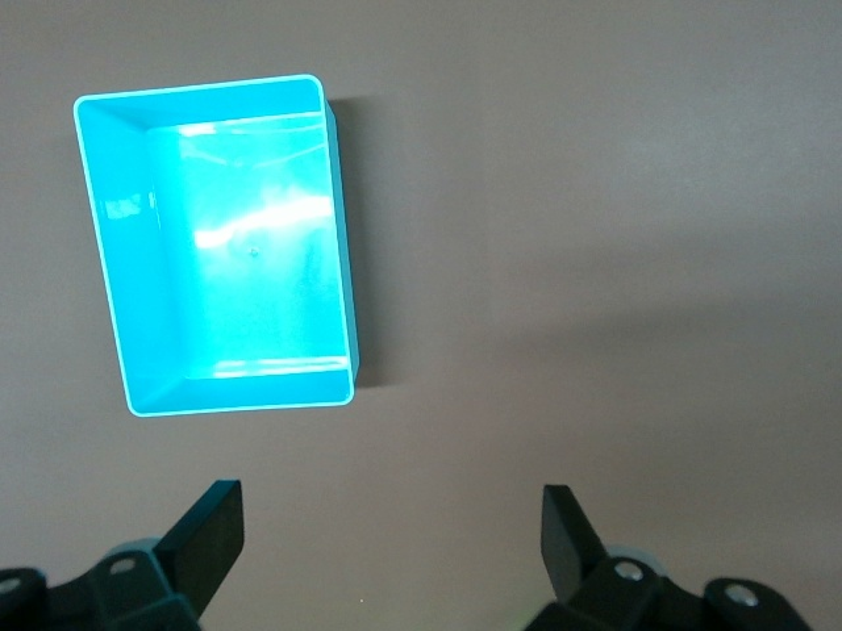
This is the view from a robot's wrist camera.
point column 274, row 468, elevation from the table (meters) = 0.00
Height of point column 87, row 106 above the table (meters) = 0.09
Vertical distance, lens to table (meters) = 0.60
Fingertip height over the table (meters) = 0.45
